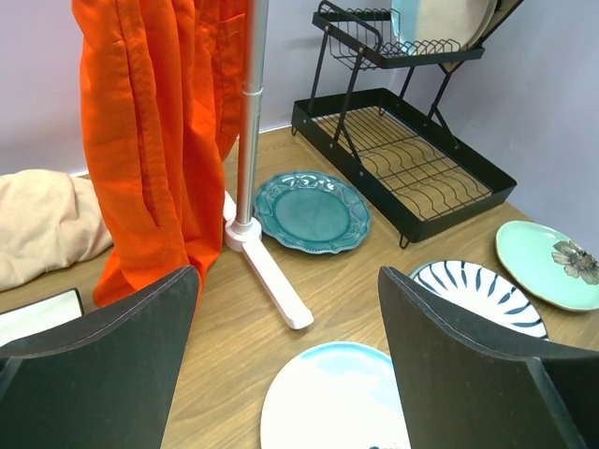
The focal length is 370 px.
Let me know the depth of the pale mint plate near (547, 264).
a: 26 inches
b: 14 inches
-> a
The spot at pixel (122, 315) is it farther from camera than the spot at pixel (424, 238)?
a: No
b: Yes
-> a
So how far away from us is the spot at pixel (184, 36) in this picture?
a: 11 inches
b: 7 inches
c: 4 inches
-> a
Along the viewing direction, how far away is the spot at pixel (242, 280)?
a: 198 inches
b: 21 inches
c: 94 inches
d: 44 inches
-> b
